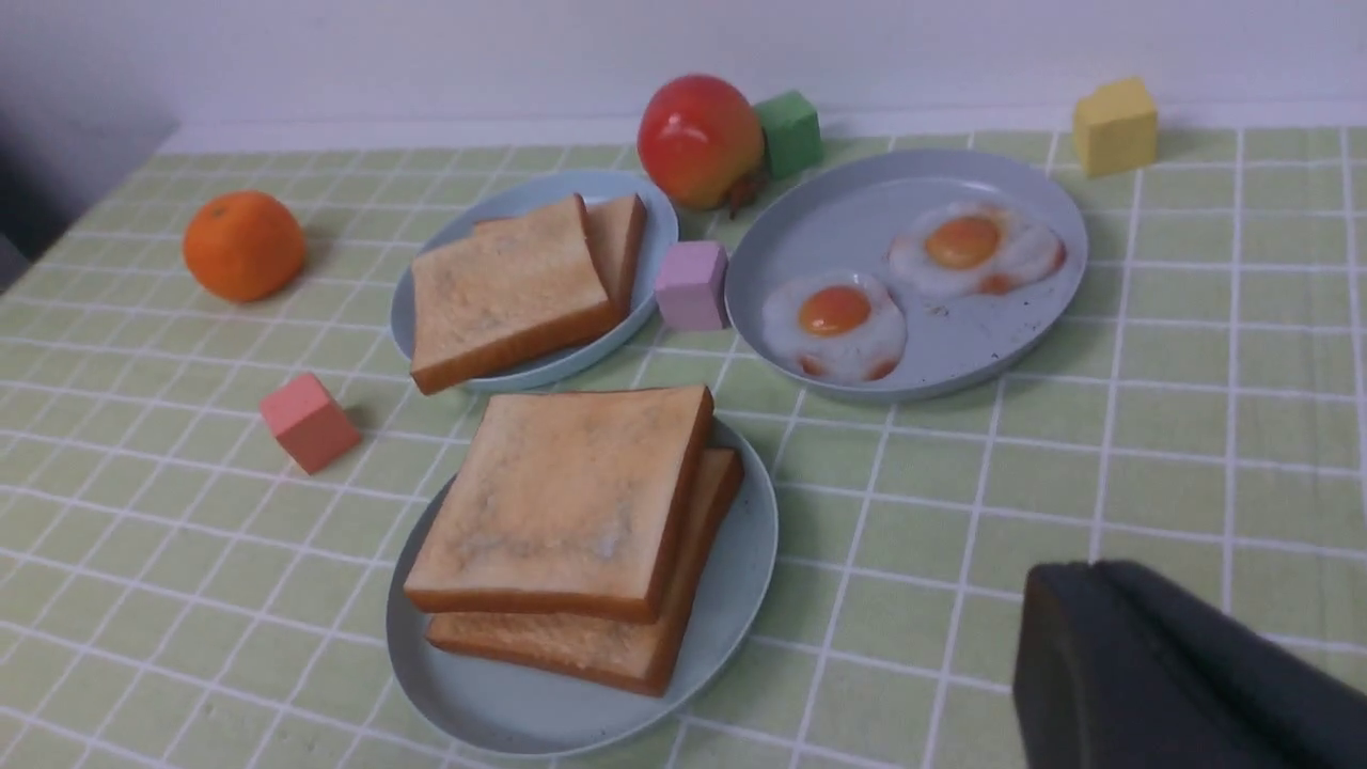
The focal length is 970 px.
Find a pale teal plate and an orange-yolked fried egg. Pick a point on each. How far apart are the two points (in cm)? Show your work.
Pale teal plate: pixel (600, 185), depth ≈ 63.2 cm
Orange-yolked fried egg: pixel (833, 332), depth ≈ 50.3 cm
Offset in the image plane ≈ 17.1 cm
Depth offset = 63.2 − 50.3 = 12.9 cm
Total distance = √(offset in the image plane² + depth offset²) = √(17.1² + 12.9²) = 21.4 cm
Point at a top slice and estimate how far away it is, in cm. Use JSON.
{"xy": [552, 537], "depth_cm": 41.5}
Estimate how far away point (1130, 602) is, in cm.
9.8
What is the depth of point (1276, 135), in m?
0.52
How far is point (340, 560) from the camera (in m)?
0.50
